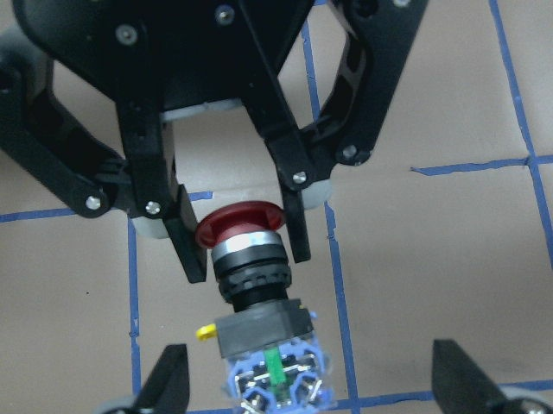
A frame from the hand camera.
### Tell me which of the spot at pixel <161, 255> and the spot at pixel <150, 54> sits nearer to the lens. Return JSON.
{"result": "spot at pixel <150, 54>"}

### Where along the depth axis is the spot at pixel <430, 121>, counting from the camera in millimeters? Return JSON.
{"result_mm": 481}

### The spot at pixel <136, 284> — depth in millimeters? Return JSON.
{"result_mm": 473}

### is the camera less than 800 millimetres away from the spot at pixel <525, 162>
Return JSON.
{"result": true}

